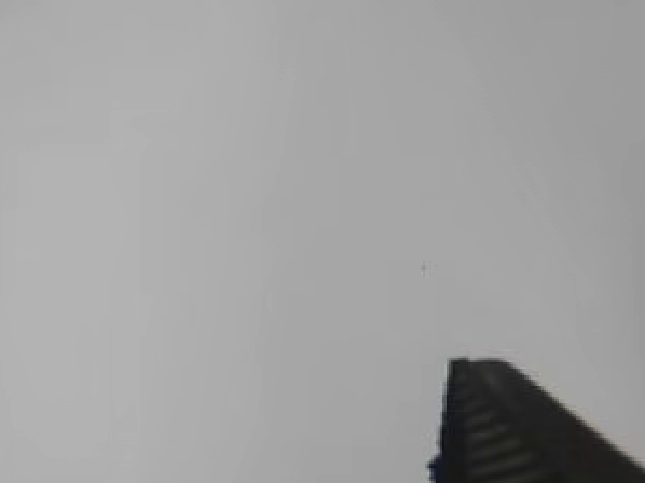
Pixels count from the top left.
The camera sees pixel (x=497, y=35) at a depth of 0.50 meters.
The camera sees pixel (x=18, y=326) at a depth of 0.38 meters.
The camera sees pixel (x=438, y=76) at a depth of 0.48 meters.
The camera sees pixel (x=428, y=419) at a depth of 0.38 meters.
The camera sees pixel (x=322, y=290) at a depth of 0.41 meters.
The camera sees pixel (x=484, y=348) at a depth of 0.40 meters.
